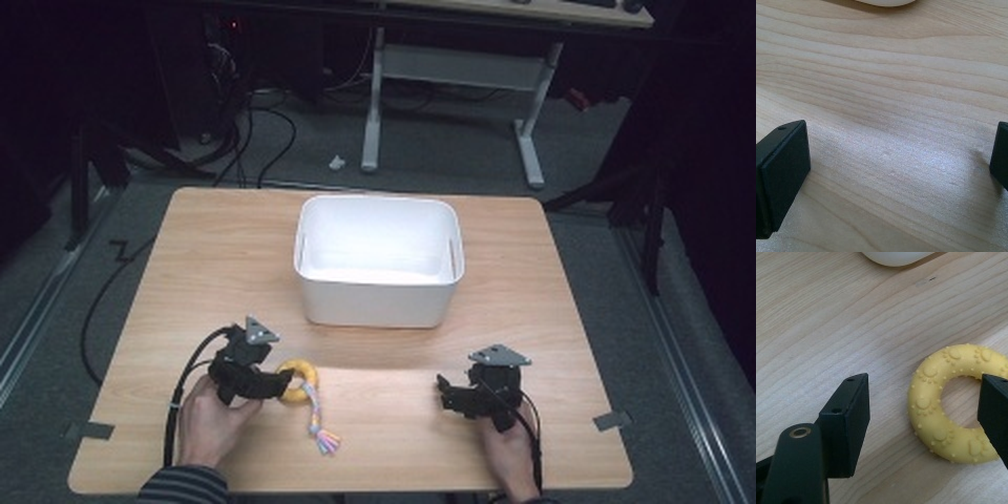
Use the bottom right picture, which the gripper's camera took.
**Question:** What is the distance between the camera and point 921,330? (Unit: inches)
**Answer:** 6.2

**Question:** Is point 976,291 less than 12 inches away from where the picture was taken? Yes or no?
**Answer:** yes

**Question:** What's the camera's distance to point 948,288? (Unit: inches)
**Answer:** 6.6

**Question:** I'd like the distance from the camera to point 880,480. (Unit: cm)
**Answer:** 13.0

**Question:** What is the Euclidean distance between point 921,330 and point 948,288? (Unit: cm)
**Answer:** 4.2

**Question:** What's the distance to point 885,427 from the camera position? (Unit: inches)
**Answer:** 5.5

